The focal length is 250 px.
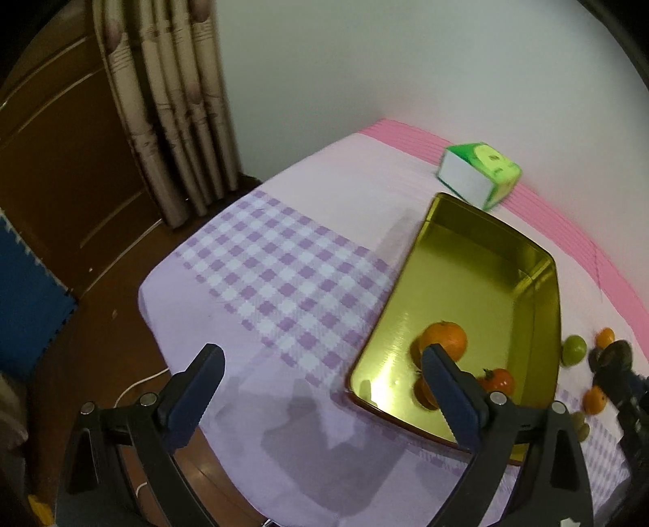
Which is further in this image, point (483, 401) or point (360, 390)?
point (360, 390)

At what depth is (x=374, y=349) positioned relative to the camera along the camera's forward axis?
0.201 m

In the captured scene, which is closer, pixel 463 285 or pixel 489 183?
pixel 463 285

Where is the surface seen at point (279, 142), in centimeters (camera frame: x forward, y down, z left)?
(78.6, -46.8, 15.4)

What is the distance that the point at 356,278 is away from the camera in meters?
0.241

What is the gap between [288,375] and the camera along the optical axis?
18.9 centimetres

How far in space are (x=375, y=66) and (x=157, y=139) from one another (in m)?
0.755

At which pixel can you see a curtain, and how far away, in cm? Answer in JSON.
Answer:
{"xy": [170, 106], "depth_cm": 60.2}

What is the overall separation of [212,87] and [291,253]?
2.894ft

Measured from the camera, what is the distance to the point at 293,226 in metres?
0.279

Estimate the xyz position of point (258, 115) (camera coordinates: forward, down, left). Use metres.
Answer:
(0.744, -0.572, 0.232)

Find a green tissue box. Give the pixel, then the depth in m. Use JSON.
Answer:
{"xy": [479, 174], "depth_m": 0.280}

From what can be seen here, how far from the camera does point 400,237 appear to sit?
0.272 m

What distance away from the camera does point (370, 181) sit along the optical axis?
1.091 ft

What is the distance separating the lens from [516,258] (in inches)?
9.59

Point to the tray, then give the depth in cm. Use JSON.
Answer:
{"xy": [479, 284], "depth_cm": 23.8}

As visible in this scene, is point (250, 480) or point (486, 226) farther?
point (486, 226)

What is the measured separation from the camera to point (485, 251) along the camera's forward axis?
26.3 cm

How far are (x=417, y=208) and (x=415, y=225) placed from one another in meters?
0.034

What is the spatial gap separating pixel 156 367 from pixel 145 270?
432 mm
